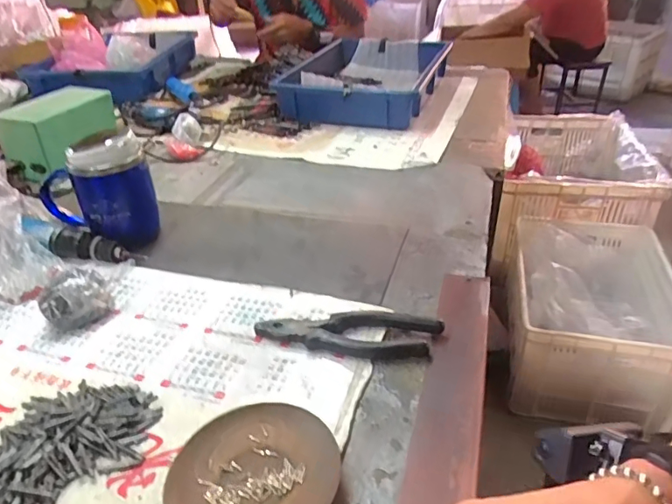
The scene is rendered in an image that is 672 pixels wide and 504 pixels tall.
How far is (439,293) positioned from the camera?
1.701ft

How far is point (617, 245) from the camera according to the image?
1349mm

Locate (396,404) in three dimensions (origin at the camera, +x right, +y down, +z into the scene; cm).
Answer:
(4.9, 12.2, 40.6)

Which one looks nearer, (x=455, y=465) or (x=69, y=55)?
(x=455, y=465)

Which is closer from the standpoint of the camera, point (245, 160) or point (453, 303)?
point (453, 303)

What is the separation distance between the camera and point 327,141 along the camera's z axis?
0.937 metres

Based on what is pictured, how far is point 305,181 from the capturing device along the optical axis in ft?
2.577

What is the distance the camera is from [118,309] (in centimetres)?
53.2

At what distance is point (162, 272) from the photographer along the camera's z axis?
1.912 feet

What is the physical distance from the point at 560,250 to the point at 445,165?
0.599 m

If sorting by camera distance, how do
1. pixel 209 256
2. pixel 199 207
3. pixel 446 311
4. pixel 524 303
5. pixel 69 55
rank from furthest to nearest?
pixel 69 55 > pixel 524 303 > pixel 199 207 > pixel 209 256 > pixel 446 311

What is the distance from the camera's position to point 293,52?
4.432 ft

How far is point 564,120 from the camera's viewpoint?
1871mm

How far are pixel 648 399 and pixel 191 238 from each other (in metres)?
0.986

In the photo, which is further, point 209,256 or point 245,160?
point 245,160

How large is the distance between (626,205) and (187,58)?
1.285 m

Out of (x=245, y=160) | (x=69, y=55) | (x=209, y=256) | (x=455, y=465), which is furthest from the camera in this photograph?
(x=69, y=55)

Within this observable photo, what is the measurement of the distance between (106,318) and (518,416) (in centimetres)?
93.6

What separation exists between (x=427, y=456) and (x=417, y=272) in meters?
0.223

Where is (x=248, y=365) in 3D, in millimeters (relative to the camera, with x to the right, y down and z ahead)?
(-79, 101, 454)

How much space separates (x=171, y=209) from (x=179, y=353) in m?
0.311

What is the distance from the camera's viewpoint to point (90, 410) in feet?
1.334

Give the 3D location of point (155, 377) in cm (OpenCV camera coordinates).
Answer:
(-15.9, 11.0, 44.7)
